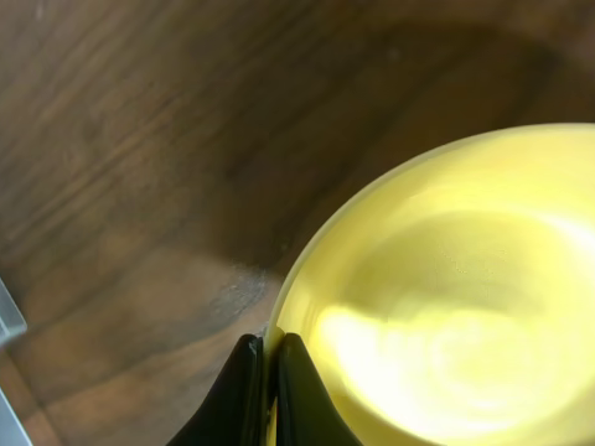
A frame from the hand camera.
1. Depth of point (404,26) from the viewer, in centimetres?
The camera is 12.4 centimetres from point (404,26).
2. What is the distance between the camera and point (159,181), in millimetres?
140 millimetres.
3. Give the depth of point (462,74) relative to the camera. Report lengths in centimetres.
Roughly 12.2 centimetres from the viewpoint.
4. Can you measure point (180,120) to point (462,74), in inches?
About 3.6 inches, straight-line.
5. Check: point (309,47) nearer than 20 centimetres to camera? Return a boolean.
true
